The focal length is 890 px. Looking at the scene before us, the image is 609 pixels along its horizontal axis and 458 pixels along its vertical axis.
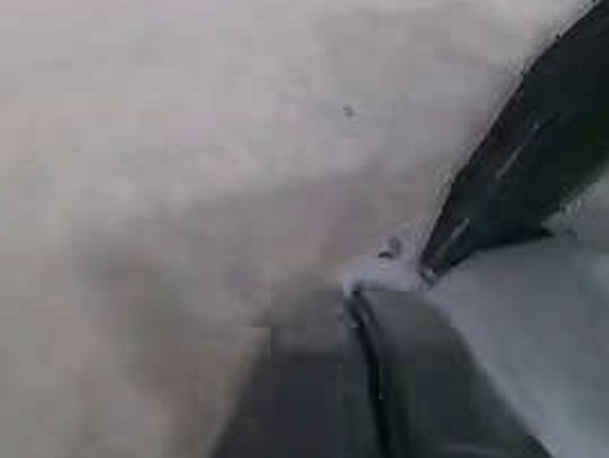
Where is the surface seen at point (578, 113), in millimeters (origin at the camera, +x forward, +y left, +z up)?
(140, -43, 18)

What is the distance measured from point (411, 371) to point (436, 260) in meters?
0.062

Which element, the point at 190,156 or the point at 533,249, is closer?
the point at 533,249

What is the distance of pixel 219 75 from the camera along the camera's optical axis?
0.737ft

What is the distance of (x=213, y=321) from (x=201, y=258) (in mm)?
16

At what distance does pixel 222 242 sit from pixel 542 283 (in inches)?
3.01

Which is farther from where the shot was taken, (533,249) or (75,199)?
(75,199)

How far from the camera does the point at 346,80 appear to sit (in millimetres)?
227

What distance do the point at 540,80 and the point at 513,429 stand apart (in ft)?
0.264

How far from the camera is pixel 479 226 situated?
0.448 ft

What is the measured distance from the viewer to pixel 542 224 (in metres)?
0.147

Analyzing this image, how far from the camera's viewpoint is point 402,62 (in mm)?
233

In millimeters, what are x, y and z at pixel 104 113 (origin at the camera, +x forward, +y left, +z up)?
(212, 48, 27)

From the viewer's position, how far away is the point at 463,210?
13.6 cm

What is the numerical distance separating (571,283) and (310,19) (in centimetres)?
13.2

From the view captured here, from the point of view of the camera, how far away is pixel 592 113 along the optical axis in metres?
0.142

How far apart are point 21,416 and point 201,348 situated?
35mm

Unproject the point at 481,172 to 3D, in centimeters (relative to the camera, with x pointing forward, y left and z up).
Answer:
(13.7, -2.7, 0.9)

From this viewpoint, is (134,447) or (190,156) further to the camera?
(190,156)

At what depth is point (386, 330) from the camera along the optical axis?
0.081m

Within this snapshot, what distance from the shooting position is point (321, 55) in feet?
0.762
